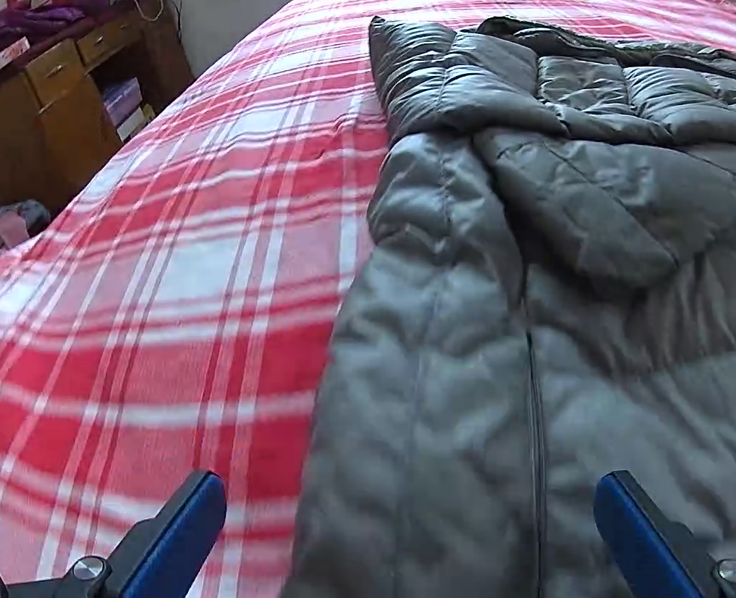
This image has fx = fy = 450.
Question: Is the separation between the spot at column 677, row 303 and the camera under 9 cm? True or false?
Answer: false

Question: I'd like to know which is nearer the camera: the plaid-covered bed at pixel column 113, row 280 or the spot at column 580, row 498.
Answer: the spot at column 580, row 498

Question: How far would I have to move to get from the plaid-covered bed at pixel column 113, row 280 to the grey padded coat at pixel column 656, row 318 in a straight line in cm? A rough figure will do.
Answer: 27 cm

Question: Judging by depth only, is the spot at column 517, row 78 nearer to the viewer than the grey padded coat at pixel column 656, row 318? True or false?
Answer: false

